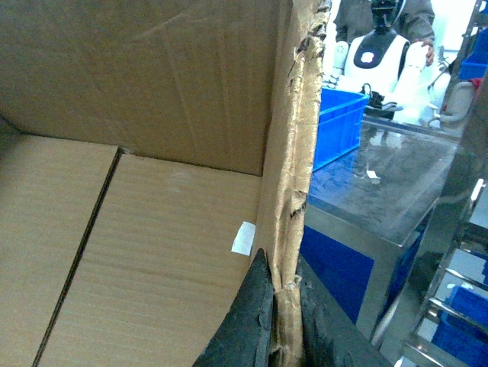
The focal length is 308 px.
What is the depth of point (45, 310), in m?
0.256
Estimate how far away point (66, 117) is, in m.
0.293
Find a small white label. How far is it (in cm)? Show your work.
Pixel: (244, 237)
Edge pixels: (240, 253), (248, 222)
Size in the image = √((248 − 240)² + (253 − 222)²) = 32 px
Actual size ≈ 3.0 cm
Depth = focal length × actual size ÷ size in the image = 308 × 3.0 ÷ 32 = 28.9 cm
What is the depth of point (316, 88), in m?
0.095
